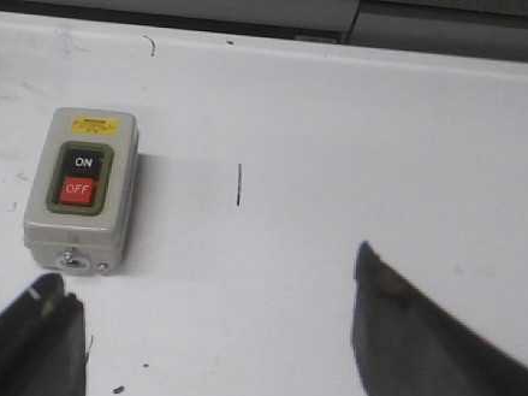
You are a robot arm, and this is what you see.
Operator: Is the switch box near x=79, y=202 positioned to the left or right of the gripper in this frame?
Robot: left
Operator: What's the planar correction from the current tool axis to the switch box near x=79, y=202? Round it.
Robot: left 8 centimeters, down 8 centimeters
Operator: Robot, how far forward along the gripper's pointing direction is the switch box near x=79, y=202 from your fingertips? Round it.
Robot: 22 centimeters
